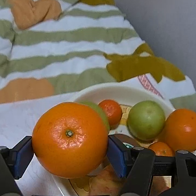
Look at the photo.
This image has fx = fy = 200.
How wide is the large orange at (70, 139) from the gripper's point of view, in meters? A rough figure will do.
0.05
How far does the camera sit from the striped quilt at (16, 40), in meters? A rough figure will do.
0.66
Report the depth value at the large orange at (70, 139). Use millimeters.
129
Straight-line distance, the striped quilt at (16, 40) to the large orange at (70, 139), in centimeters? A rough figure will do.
60
